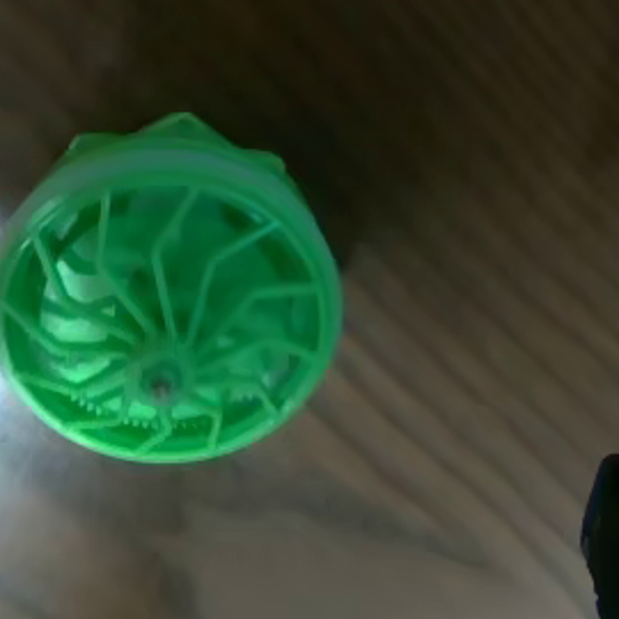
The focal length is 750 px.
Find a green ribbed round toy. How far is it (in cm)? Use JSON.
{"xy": [166, 292], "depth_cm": 10.0}
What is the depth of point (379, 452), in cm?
15.0
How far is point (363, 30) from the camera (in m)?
0.11
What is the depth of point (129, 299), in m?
0.10
